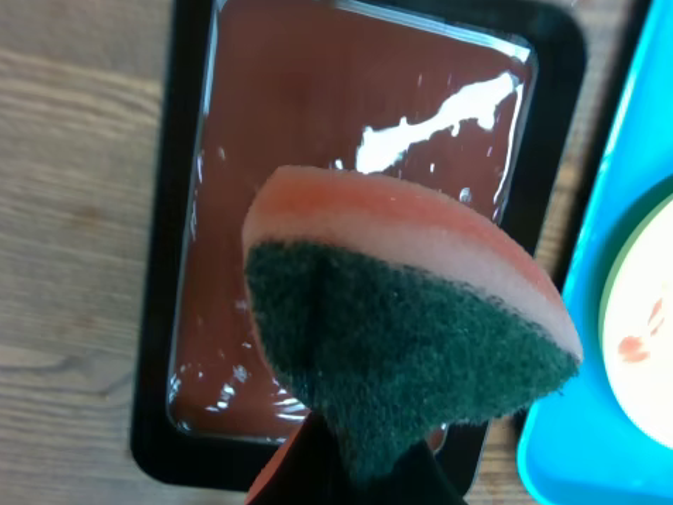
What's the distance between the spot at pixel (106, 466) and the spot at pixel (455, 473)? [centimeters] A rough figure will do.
21 centimeters
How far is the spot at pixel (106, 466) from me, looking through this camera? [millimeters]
288 millimeters
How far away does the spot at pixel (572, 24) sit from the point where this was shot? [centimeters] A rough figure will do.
21 centimeters
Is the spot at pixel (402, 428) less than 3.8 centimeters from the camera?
No
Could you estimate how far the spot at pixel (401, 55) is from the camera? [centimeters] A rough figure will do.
24 centimeters
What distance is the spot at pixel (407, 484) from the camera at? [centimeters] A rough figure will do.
6 centimeters
